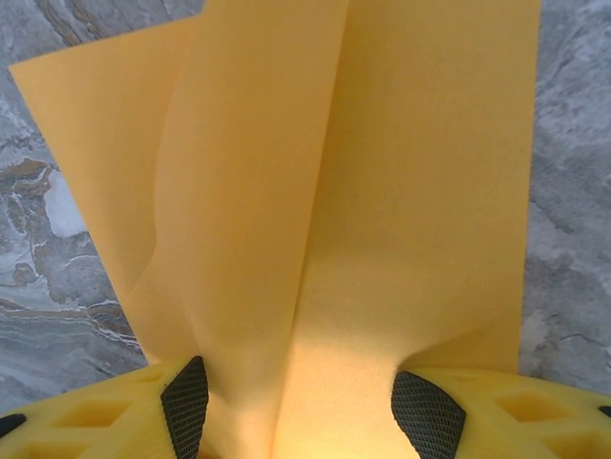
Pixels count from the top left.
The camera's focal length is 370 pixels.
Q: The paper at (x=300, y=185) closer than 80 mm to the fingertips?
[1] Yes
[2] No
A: 1
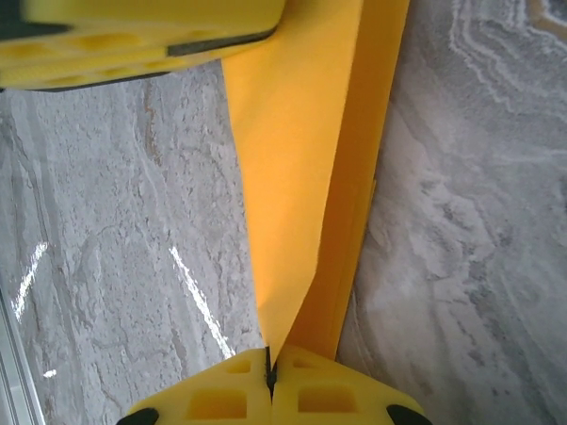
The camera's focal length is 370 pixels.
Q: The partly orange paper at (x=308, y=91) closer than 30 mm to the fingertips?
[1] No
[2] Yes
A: 1
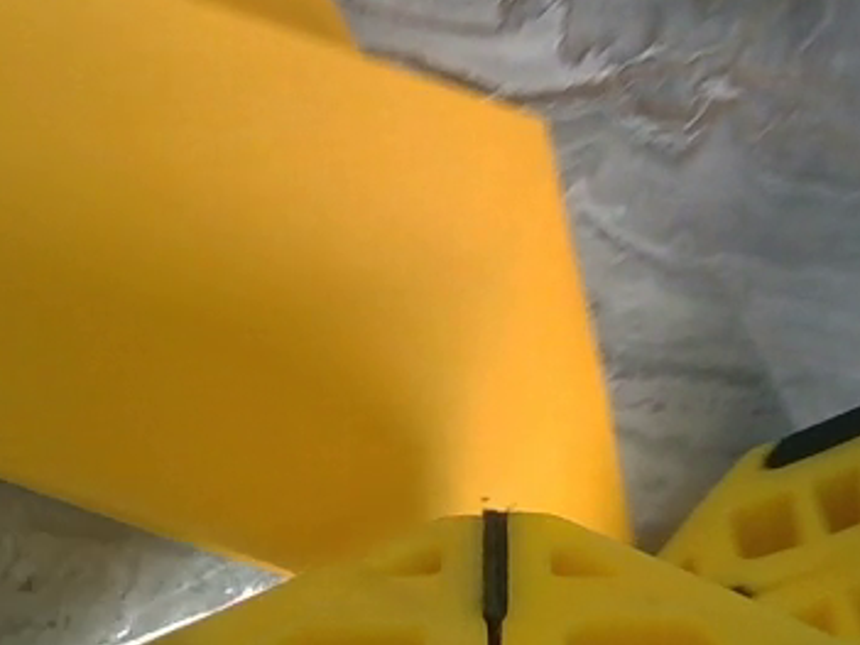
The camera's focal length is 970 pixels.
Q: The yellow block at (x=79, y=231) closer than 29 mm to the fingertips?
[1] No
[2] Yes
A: 1
